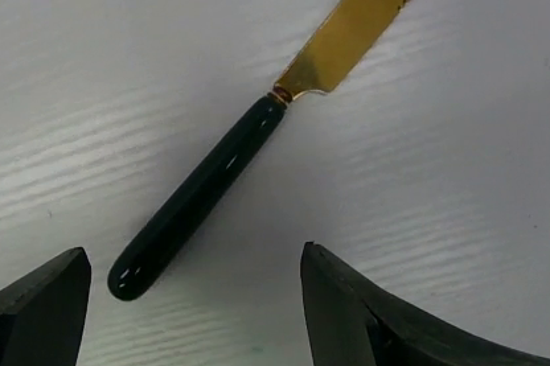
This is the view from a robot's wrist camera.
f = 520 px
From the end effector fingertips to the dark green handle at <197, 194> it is 25mm.
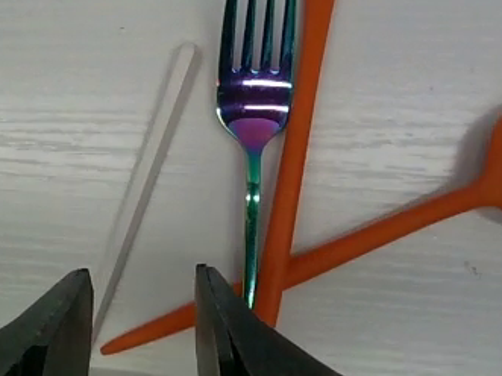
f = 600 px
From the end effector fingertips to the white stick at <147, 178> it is 59mm.
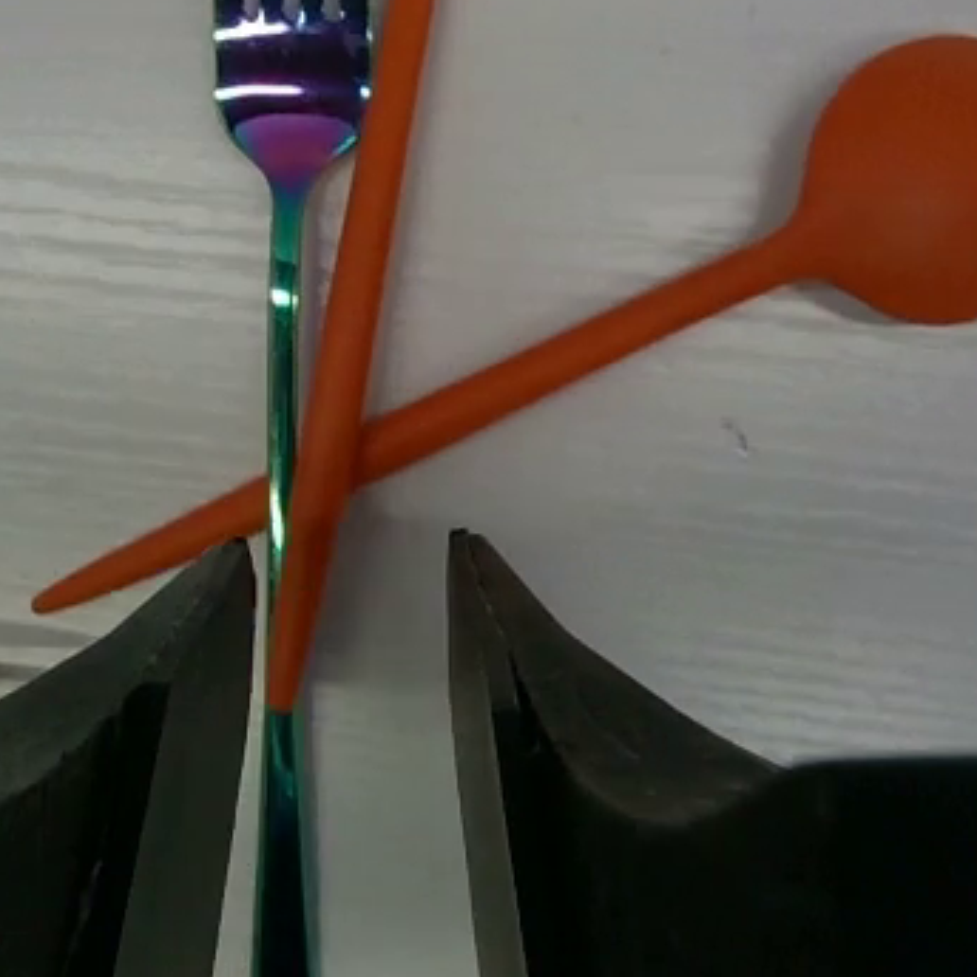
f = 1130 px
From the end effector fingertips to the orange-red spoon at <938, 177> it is 99mm.
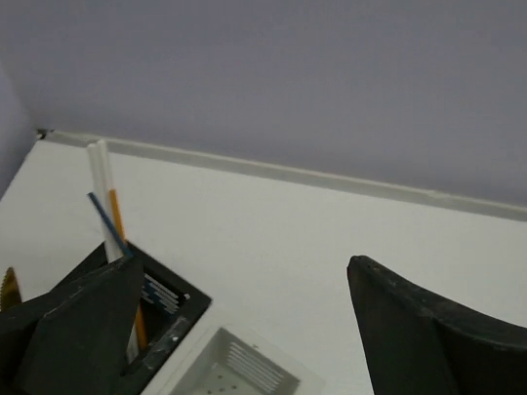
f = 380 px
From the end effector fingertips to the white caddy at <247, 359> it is 196mm.
